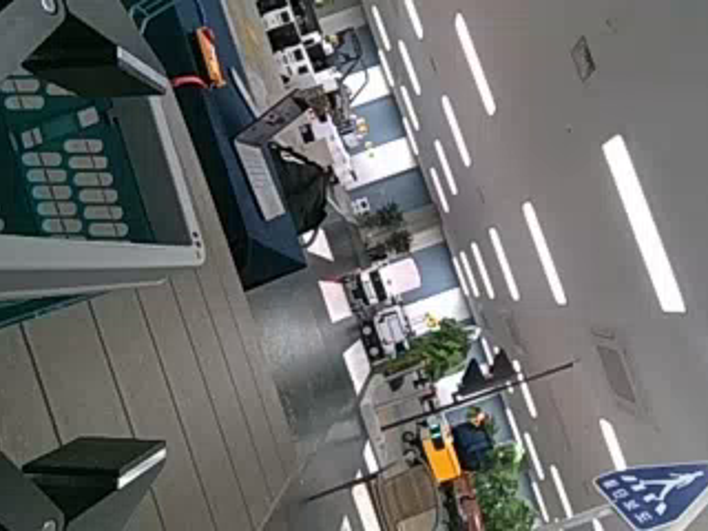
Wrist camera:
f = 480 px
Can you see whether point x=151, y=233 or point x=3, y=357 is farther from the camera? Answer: Point x=3, y=357.
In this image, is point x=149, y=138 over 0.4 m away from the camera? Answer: No.
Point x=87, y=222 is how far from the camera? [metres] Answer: 0.344 m.
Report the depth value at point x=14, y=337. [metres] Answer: 0.402 m.
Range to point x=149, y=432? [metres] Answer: 0.515 m.
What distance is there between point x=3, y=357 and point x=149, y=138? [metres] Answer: 0.215 m.
